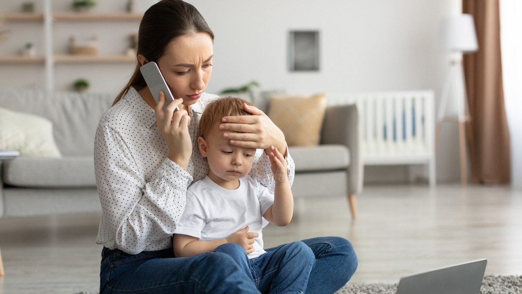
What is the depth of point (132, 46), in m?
4.656
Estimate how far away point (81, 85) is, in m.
4.609
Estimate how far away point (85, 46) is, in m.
4.566
